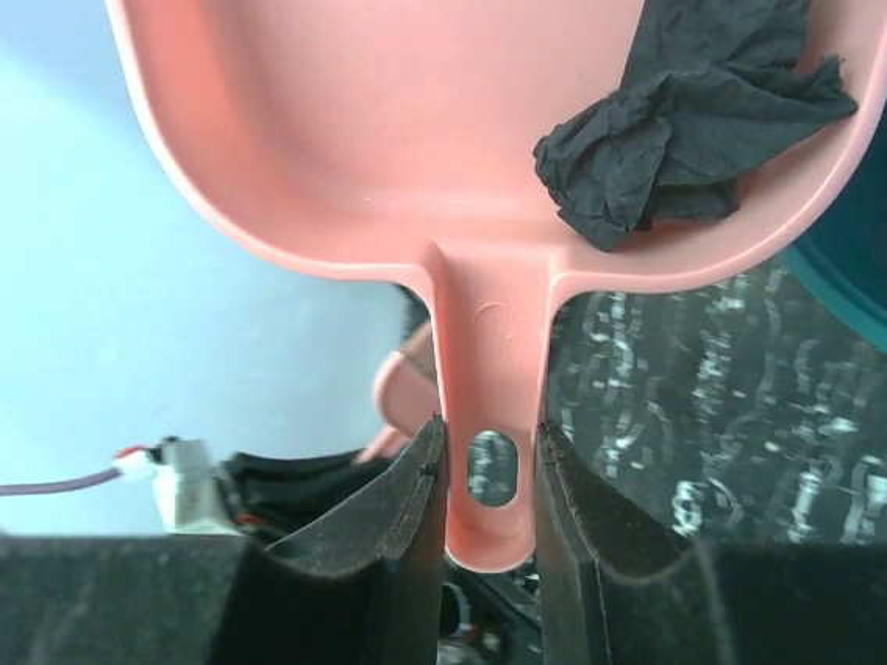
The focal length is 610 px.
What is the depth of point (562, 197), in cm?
13.3
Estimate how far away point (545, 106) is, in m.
0.139
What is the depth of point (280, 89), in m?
0.138
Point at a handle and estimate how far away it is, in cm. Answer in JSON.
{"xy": [491, 302], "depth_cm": 13.8}
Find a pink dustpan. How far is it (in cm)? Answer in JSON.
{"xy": [349, 120], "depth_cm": 14.1}
